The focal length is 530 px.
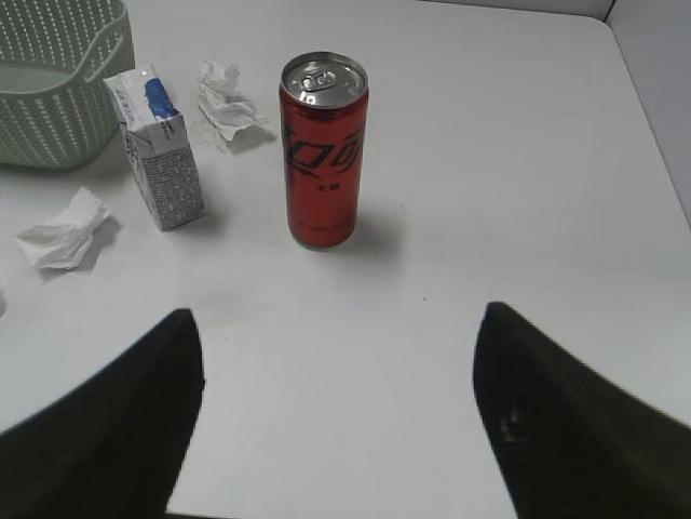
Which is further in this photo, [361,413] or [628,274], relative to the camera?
[628,274]

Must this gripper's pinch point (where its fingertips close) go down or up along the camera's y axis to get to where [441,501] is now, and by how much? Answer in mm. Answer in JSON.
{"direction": "down", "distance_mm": 125}

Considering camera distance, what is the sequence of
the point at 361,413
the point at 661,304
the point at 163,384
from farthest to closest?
the point at 661,304
the point at 361,413
the point at 163,384

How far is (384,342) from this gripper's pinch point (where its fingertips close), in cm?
25.5

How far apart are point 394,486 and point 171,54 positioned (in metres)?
0.49

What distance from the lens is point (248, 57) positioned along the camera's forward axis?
0.58 metres

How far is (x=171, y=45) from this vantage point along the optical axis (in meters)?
0.59

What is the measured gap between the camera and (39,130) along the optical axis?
1.343ft

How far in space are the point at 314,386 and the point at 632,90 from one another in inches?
17.91

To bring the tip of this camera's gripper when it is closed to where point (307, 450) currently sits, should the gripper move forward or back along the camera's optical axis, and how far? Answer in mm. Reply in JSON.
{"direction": "forward", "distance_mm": 203}

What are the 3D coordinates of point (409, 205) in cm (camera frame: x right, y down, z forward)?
(5.3, -2.9, 44.9)

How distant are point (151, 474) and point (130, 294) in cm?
32.4

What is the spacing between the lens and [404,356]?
36.4 centimetres

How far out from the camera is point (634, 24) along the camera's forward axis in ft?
1.93

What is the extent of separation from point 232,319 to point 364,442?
0.413 feet

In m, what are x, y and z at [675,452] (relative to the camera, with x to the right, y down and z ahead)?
(0.041, 0.026, 0.066)

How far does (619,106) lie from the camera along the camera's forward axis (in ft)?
1.77

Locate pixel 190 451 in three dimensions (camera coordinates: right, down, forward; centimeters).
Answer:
(-9.5, 12.8, 32.3)

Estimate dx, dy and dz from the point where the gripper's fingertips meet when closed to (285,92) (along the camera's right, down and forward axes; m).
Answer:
(-0.035, -0.112, 0.190)

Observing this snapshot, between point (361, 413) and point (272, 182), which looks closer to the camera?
point (361, 413)

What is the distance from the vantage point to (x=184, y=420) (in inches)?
4.21

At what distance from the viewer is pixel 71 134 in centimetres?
42.9

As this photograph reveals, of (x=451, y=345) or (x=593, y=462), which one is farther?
(x=451, y=345)

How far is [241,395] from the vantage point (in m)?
0.34

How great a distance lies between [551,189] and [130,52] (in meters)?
0.39

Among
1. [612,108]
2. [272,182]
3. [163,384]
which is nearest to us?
[163,384]

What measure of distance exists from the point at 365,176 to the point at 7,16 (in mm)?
364
